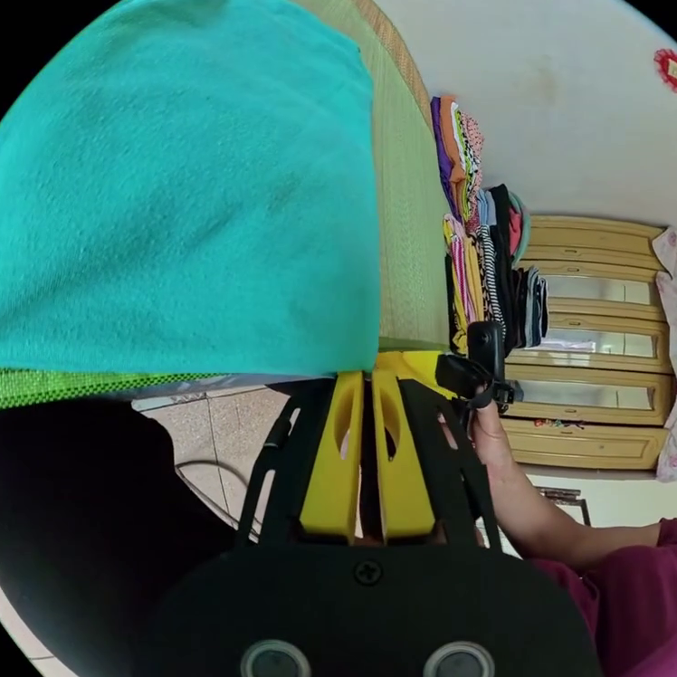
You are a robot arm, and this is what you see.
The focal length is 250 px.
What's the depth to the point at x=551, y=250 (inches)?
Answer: About 83.0 inches from the camera.
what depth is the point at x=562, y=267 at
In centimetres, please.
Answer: Depth: 204.2 centimetres.
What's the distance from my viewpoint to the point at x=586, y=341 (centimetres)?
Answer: About 187.8 centimetres from the camera.
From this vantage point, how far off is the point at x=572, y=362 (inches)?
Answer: About 76.9 inches from the camera.
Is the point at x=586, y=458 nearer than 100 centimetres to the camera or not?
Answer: No
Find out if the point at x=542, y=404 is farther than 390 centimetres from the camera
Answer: No
